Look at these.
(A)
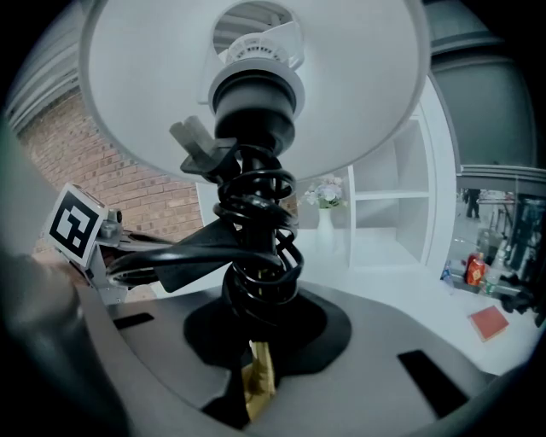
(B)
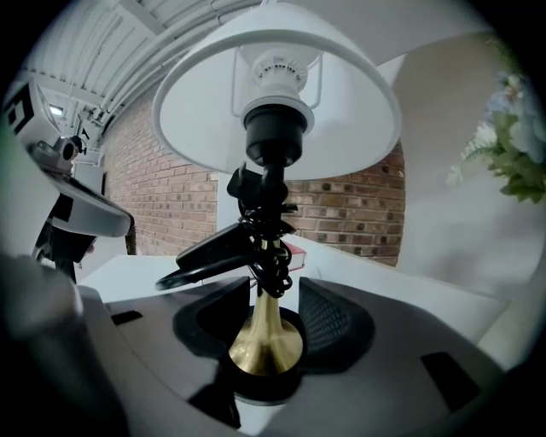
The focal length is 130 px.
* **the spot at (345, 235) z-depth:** 555 mm
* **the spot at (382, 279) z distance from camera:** 165 mm
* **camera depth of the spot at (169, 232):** 761 mm
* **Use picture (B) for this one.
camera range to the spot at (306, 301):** 83 mm
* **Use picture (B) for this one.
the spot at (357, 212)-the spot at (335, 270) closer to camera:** The spot at (335, 270)
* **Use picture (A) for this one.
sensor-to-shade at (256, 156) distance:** 83 mm
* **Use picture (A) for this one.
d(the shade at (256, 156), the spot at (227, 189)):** 30 mm
